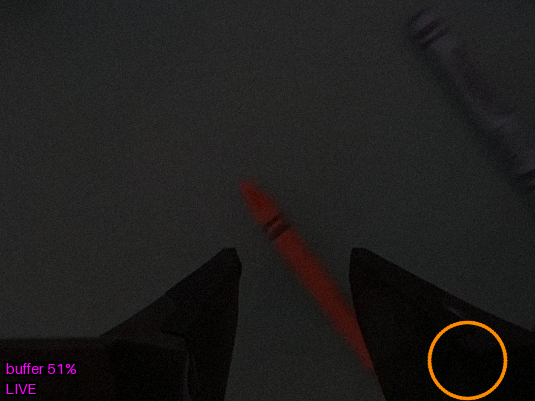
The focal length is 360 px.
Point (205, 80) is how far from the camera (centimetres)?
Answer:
13.5 centimetres
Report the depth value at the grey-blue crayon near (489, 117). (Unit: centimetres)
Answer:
12.6 centimetres
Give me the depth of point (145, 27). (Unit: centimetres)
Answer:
13.8 centimetres
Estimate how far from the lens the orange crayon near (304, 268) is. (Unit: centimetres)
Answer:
12.6 centimetres
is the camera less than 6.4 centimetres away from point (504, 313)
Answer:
nope
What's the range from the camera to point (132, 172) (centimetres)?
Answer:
13.5 centimetres
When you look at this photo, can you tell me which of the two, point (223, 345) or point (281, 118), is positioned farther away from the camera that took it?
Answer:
point (281, 118)
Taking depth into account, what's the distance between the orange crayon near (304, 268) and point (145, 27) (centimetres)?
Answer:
10.9 centimetres
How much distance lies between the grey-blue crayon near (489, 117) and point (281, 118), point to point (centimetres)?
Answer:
7.2 centimetres
